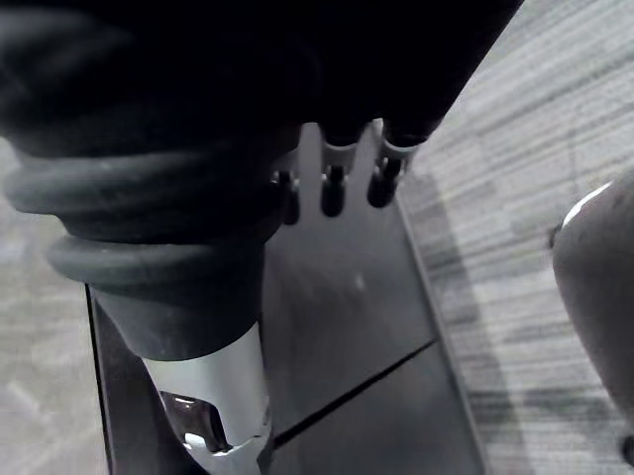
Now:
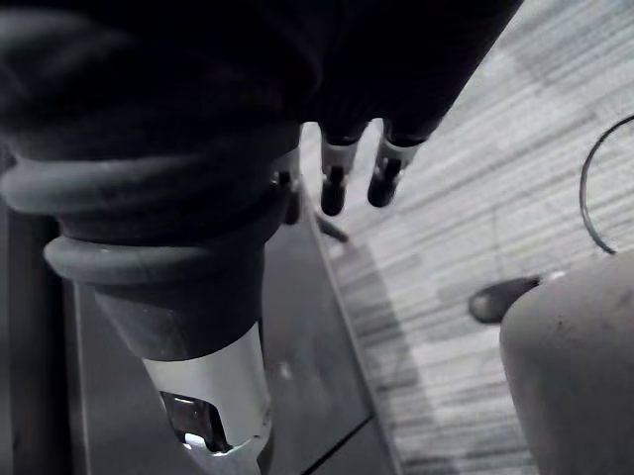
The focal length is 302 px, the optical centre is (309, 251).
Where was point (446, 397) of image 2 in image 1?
[509, 334]
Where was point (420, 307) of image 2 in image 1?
[488, 241]
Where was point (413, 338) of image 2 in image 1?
[477, 275]
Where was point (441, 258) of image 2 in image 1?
[520, 186]
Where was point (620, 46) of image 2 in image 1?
out of view
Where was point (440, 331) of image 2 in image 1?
[510, 266]
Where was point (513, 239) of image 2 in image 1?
[615, 161]
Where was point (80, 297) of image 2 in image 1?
hidden
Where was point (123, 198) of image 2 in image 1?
on the gripper
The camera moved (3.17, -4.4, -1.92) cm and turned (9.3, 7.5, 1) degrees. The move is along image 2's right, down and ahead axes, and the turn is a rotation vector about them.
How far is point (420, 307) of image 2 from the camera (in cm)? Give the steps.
Match in image 1: (488, 241)
Lens distortion: small
Without the rotation = (488, 241) rotated by (-9.3, -7.5, -1) degrees = (439, 287)
Shift in y = 287 - 307 = -20 px
Pixels from centre = 287 - 251 = 36 px
Depth = (focal length * move down - pixels from centre * move ahead) / shift = (302 * (-4.4) - 36 * (-1.92)) / (-20) = (-1328.8 - (-69.12)) / (-20) = -1259.68 / (-20) = 63.0 cm
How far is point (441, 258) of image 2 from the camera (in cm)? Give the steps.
Match in image 1: (520, 186)
Lens distortion: small
Without the rotation = (520, 186) rotated by (-9.3, -7.5, -1) degrees = (462, 236)
Shift in y = 236 - 258 = -22 px
Pixels from centre = 236 - 251 = -15 px
Depth = (focal length * move down - pixels from centre * move ahead) / shift = (302 * (-4.4) - (-15) * (-1.92)) / (-22) = (-1328.8 - 28.8) / (-22) = -1357.6 / (-22) = 61.7 cm
